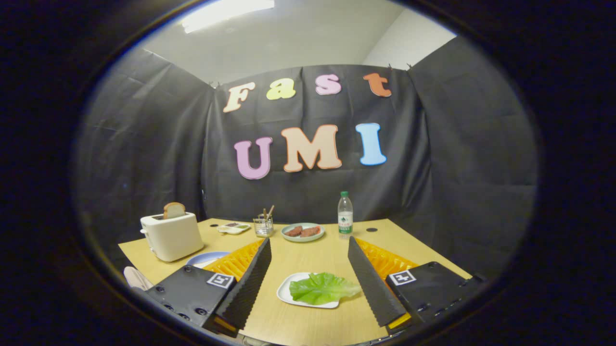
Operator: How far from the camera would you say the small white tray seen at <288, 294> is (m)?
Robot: 0.267 meters.
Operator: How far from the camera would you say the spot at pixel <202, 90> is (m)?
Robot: 1.024 meters.
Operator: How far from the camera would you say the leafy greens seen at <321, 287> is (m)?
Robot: 0.271 meters.
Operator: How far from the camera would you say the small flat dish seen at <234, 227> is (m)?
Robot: 0.752 meters.
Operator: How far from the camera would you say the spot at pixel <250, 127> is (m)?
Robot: 1.079 meters.
